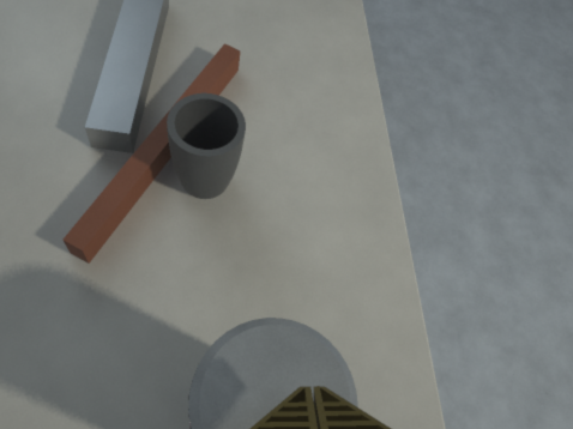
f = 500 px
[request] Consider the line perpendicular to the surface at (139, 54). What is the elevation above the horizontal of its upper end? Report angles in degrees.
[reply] around 90 degrees
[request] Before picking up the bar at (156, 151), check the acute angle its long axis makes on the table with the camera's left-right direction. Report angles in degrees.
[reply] around 64 degrees
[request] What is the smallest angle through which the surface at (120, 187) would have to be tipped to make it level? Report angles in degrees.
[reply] around 0 degrees
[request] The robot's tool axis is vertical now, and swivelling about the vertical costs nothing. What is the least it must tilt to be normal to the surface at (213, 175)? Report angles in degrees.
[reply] around 86 degrees
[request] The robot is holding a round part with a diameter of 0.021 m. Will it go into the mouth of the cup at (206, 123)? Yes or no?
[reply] yes
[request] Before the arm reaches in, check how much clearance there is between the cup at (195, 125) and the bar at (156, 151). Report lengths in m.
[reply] around 0.009 m
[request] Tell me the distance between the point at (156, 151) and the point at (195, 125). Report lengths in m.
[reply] around 0.034 m
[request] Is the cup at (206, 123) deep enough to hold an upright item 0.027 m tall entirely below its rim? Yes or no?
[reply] yes
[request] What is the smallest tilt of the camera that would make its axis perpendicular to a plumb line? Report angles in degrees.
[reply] around 61 degrees
